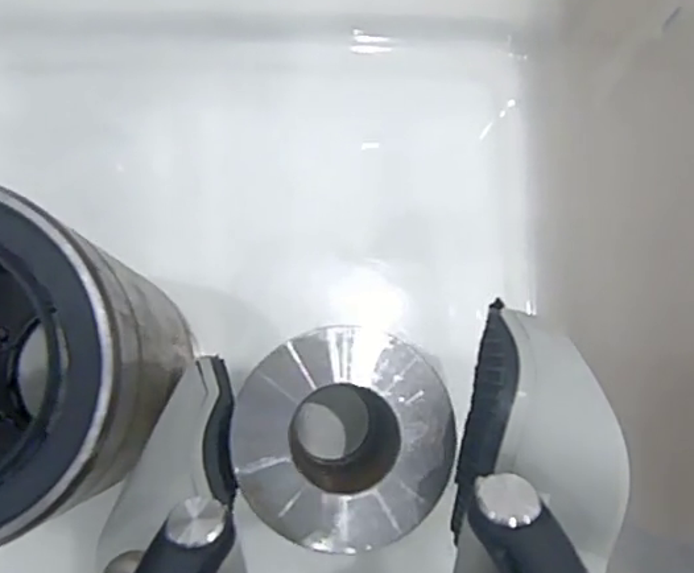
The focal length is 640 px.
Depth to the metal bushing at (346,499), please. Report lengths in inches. 3.9 inches
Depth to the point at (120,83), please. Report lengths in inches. 6.4 inches
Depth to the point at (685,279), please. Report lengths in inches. 4.3 inches
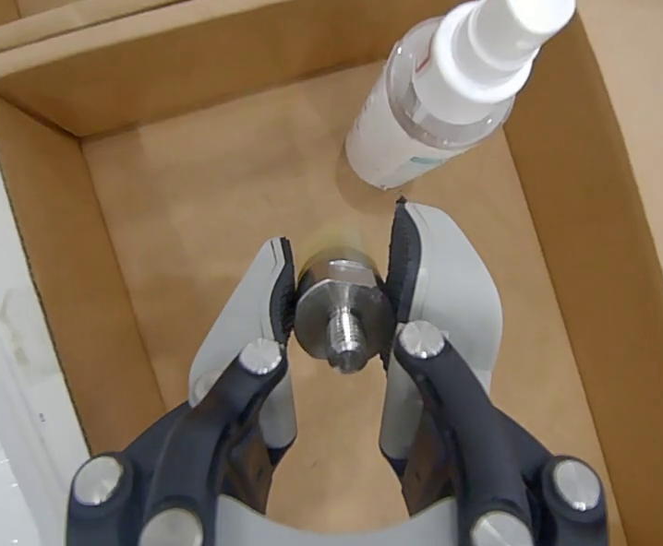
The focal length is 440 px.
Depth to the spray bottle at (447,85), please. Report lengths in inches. 4.1 inches
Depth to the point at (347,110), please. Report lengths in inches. 8.4 inches
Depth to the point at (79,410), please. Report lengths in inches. 5.6 inches
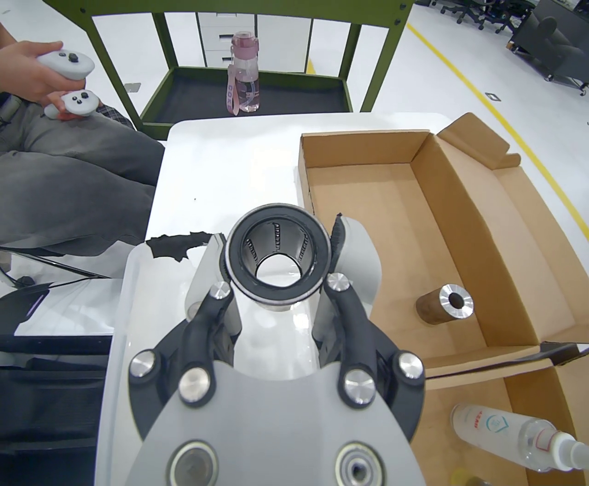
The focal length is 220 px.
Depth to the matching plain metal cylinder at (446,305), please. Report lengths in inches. 9.0 inches
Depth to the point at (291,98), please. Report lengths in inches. 31.2 inches
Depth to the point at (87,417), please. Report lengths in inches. 17.6 inches
